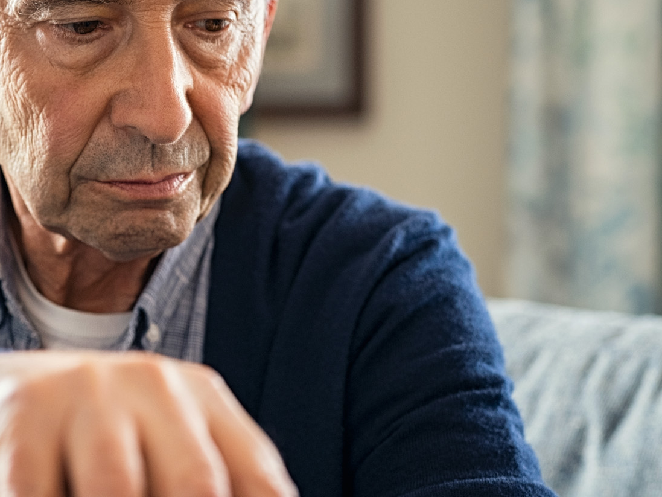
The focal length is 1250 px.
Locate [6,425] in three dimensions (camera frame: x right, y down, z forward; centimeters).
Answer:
(-15, 8, 55)

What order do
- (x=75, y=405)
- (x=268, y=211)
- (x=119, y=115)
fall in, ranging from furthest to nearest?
(x=268, y=211) > (x=119, y=115) > (x=75, y=405)

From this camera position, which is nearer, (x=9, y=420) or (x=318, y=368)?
(x=9, y=420)

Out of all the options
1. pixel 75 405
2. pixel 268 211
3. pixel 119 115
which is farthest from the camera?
pixel 268 211

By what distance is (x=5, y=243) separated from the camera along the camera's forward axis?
1.21 metres

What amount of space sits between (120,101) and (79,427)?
1.68 feet

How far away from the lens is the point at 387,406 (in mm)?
1064

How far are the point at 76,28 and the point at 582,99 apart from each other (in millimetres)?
2295

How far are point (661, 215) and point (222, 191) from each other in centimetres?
209

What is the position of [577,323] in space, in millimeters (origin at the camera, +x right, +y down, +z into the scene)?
(291, 89, 1537)

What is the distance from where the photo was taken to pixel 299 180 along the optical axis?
4.22 feet

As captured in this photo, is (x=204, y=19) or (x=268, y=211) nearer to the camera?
(x=204, y=19)

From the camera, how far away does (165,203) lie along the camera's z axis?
1.05 meters

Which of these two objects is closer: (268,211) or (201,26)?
(201,26)

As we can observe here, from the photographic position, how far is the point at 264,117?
3.39 metres

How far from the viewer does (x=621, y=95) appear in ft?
10.1

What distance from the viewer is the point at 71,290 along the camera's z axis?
4.04 feet

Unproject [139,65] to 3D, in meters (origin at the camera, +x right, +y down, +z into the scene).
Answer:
(-0.16, -0.15, 1.00)

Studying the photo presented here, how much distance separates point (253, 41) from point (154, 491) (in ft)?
2.12

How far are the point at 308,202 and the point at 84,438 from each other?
0.73 m

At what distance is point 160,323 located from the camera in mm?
1173

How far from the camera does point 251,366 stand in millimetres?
1156

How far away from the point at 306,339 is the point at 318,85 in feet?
7.46
